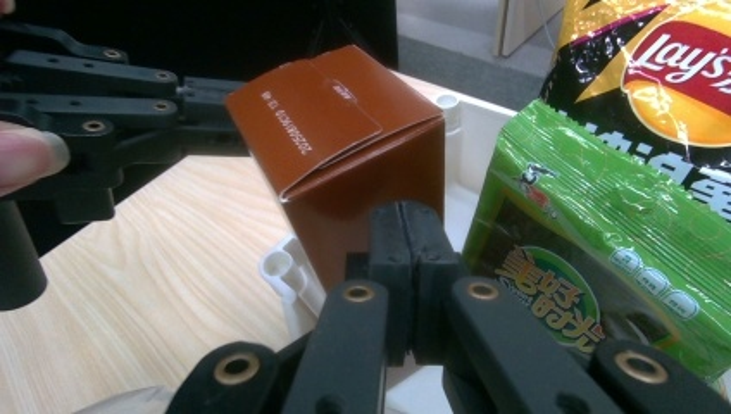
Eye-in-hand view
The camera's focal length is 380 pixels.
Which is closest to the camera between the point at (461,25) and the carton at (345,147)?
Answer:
carton at (345,147)
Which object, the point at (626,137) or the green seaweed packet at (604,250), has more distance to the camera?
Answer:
point at (626,137)
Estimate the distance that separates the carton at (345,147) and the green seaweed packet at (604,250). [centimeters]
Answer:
11.0
